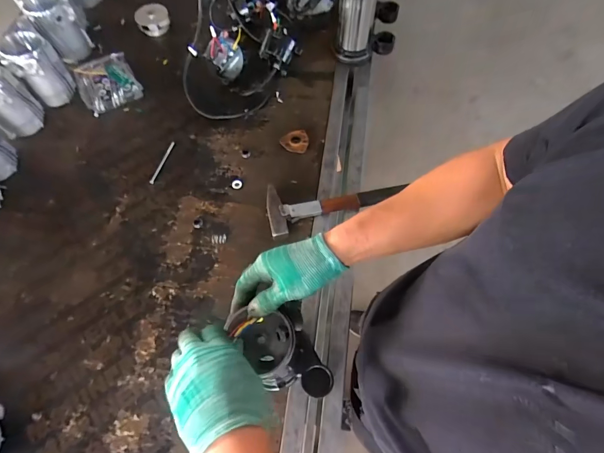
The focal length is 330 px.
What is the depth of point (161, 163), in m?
0.813
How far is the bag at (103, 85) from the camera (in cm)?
90.2
